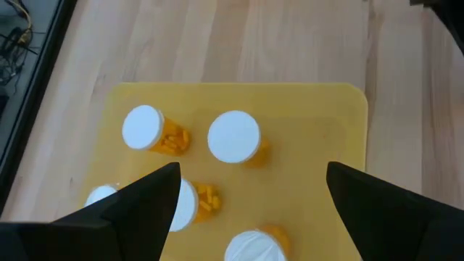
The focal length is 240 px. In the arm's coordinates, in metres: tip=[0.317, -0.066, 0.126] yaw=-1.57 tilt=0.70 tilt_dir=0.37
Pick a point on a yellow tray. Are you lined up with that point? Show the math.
Yellow tray: pixel (309, 115)
Spot straight below the gripper: (283, 189)
Error right in the image ≈ 0.032 m
Error up in the image ≈ 0.074 m
Image right, in the arm's axes = (cos(yaw), sin(yaw)) = (cos(-1.57), sin(-1.57)) = (0.001, -1.000)
Image up, in the arm's axes = (-sin(yaw), cos(yaw)) = (1.000, 0.001)
Move = error right × image right + error up × image up = 0.032 × (0.001, -1.000) + 0.074 × (1.000, 0.001) = (0.074, -0.032) m
Target = tip + move = (0.317, -0.066) + (0.074, -0.032) = (0.391, -0.098) m
Distance to move = √(0.074² + (-0.032)²) = 0.081 m
Lined up (within 0.02 m)? 0.081 ≥ 0.02, so no
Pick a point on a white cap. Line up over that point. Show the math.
White cap: pixel (234, 134)
Spot straight below the gripper: (283, 189)
Error right in the image ≈ -0.031 m
Error up in the image ≈ 0.041 m
Image right, in the arm's axes = (cos(yaw), sin(yaw)) = (cos(-1.57), sin(-1.57)) = (0.001, -1.000)
Image up, in the arm's axes = (-sin(yaw), cos(yaw)) = (1.000, 0.001)
Move = error right × image right + error up × image up = -0.031 × (0.001, -1.000) + 0.041 × (1.000, 0.001) = (0.041, 0.031) m
Target = tip + move = (0.317, -0.066) + (0.041, 0.031) = (0.358, -0.035) m
Distance to move = √(0.041² + 0.031²) = 0.051 m
Lined up before the move (within 0.02 m)? 0.051 ≥ 0.02, so no
